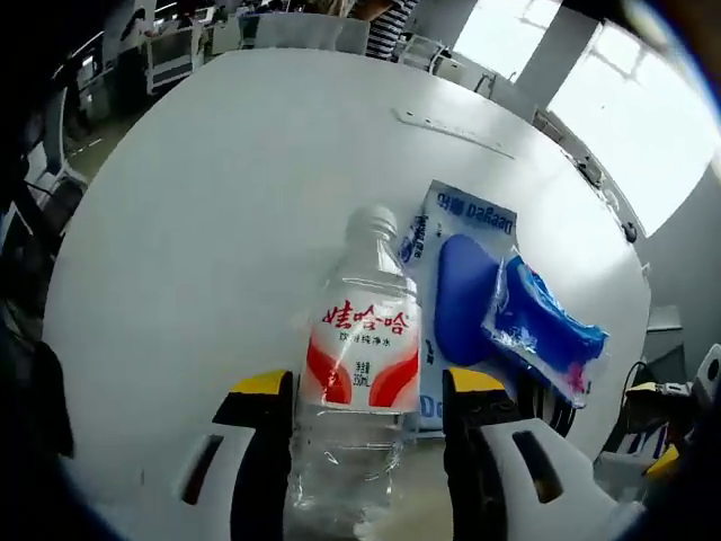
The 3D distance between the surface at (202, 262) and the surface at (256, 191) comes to 8 cm.
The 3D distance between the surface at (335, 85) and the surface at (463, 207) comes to 35 cm.
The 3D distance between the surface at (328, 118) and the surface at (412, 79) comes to 47 cm.
